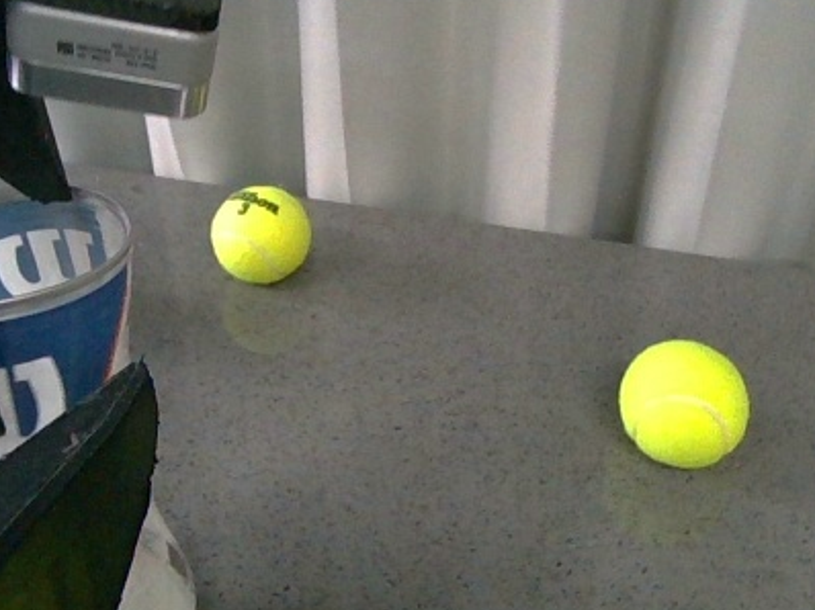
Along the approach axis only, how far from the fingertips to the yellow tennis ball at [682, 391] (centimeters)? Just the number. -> 24.3
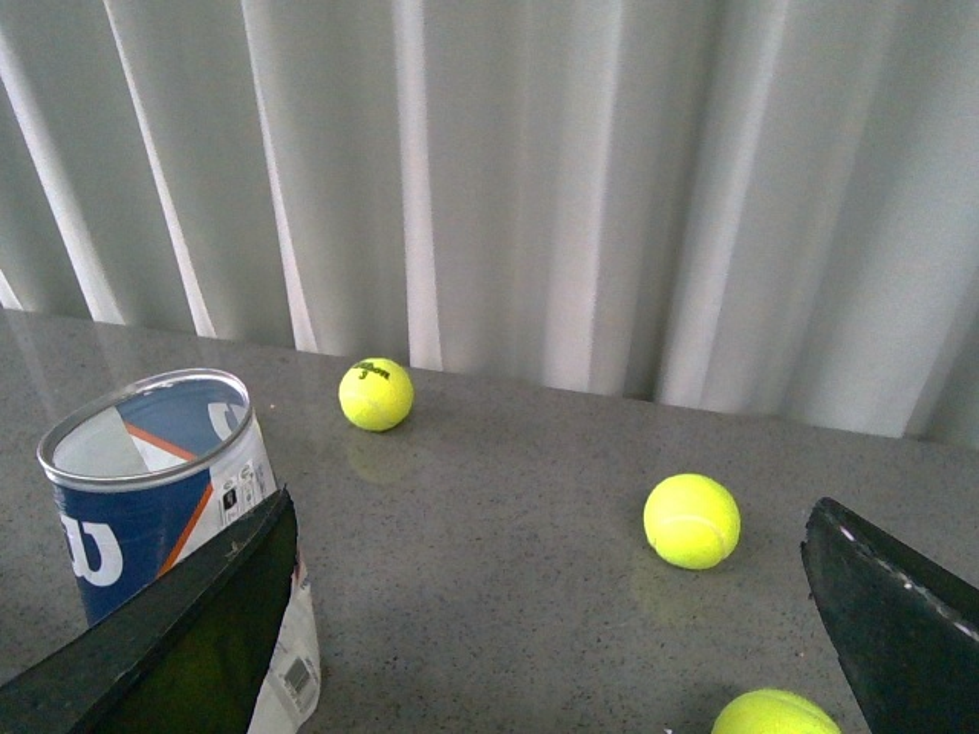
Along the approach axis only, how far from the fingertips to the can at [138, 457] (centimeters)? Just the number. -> 12.3
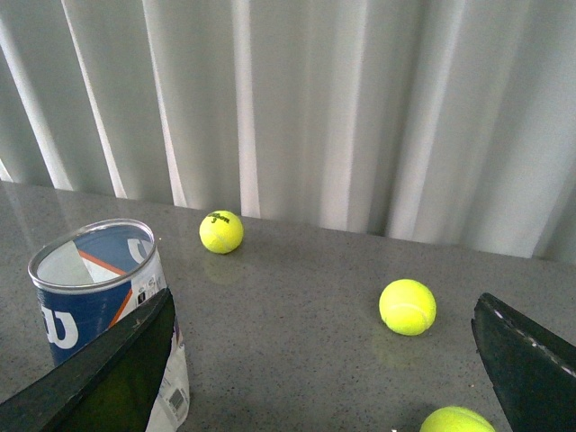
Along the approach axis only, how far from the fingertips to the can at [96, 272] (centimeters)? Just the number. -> 12.3
